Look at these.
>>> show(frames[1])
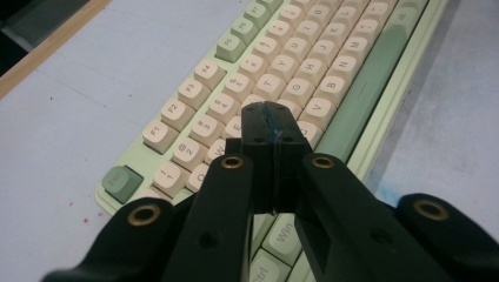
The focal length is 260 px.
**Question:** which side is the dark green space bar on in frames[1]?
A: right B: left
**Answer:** A

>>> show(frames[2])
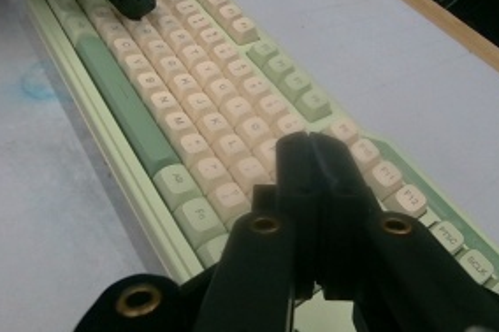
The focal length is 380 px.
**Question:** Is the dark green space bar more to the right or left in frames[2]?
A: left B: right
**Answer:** A

